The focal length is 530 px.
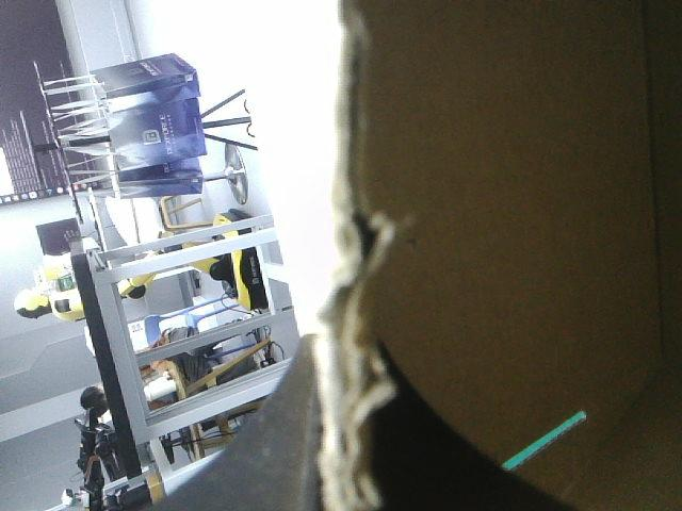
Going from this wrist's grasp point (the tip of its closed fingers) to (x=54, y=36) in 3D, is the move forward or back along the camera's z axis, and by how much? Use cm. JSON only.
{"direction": "forward", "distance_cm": 349.0}

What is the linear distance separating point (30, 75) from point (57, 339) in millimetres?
1819

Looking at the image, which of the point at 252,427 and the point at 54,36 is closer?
the point at 252,427

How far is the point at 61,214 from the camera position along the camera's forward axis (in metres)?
3.64

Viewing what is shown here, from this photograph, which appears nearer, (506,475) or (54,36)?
(506,475)

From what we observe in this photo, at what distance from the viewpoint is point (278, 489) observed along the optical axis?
62mm

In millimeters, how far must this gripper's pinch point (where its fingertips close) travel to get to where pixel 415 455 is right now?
51

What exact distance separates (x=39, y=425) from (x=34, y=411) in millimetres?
107

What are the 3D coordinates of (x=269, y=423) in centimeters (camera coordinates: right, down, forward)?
(-1.0, 2.9, 8.0)

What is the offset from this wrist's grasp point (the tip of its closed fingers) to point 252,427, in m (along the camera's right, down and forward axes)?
(-0.014, -0.002, -0.041)

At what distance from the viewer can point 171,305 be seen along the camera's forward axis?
373.4 centimetres

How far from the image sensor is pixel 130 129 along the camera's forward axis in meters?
2.37

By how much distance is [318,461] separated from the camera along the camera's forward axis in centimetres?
6.9

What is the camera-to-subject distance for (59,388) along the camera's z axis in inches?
148.19

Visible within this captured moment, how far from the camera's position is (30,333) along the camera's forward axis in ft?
12.13

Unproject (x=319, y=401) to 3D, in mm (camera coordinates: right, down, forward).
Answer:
(-3, 28, 85)

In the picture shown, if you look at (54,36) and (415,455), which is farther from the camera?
(54,36)

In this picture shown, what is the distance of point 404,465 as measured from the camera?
0.07 meters

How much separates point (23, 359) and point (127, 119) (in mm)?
2277

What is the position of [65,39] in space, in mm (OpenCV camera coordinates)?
(-1846, -1295, 3630)

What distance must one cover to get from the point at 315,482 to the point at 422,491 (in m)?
0.01

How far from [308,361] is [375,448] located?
2.9 centimetres

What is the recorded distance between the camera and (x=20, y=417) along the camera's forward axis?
12.057 feet
